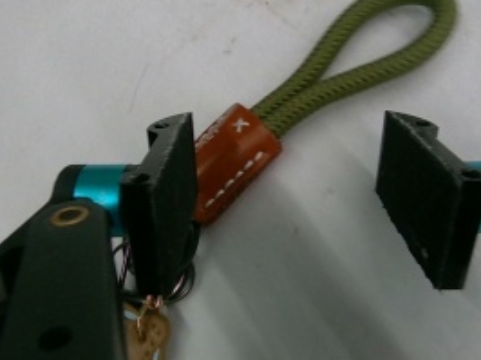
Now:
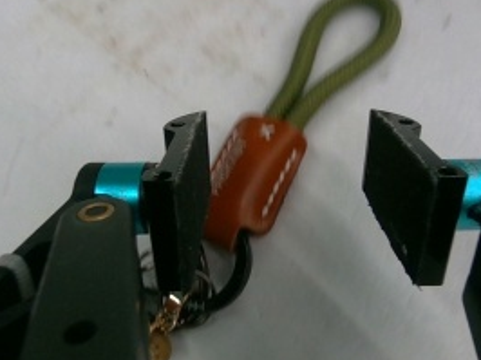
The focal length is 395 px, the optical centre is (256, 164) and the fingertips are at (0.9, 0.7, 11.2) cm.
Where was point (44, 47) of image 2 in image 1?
out of view
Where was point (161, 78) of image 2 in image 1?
[282, 8]
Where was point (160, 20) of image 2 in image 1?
out of view
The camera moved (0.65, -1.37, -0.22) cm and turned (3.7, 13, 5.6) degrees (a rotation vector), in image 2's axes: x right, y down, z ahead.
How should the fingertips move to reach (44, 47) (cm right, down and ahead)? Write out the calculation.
Match in image 1: out of view, so can't triangulate
Depth ≈ 14.9 cm
Right of the camera = (x − centre x) × depth ÷ focal length = (44 − 256) × 14.9 ÷ 395 = -8.0 cm
Down from the camera = (y − centre y) × depth ÷ focal length = (47 − 164) × 14.9 ÷ 395 = -4.4 cm
Offset = (right, down, depth) − fingertips = (-8.0, -4.4, 14.9) − (0.9, 0.7, 11.2) = (-8.9, -5.1, 3.7) cm
If I closed now, would that point be between the fingertips? no
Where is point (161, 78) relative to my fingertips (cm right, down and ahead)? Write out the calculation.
Match in image 1: (282, 8)
Lens distortion: small
Without the rotation = (282, 8) rotated by (-3.7, -13, -5.6) degrees = (178, 37)
Parallax in y = 37 − 78 = -41 px
Pixels from centre = 37 − 164 = -127 px
Depth = (focal length × move down − pixels from centre × move ahead) ÷ parallax = (395 × (-1.37) − (-127) × (-0.22)) ÷ (-41) = (-541.15 − 27.94) ÷ (-41) = -569.09 ÷ (-41) = 13.9 cm
Right of the camera = (x − centre x) × depth ÷ focal length = (161 − 256) × 13.9 ÷ 395 = -3.3 cm
Down from the camera = (y − centre y) × depth ÷ focal length = (78 − 164) × 13.9 ÷ 395 = -3.0 cm
Offset = (right, down, depth) − fingertips = (-3.3, -3.0, 13.9) − (0.9, 0.7, 11.2) = (-4.2, -3.7, 2.7) cm
If I closed now, would that point be between the fingertips? no
